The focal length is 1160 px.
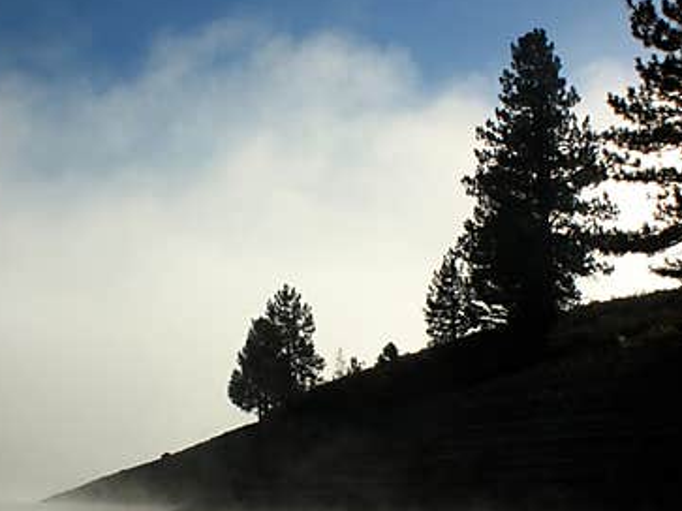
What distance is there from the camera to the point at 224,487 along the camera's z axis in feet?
169

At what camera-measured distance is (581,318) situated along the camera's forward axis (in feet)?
175

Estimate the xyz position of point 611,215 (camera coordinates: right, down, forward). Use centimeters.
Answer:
(1198, -166, 5312)

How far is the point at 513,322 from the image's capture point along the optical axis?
52864 millimetres

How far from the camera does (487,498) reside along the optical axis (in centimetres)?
3202

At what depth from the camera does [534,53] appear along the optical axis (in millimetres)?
55585

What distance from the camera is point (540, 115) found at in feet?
178

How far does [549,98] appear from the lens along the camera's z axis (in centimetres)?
5483

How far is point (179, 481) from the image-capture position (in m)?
60.4

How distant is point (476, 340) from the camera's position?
181ft
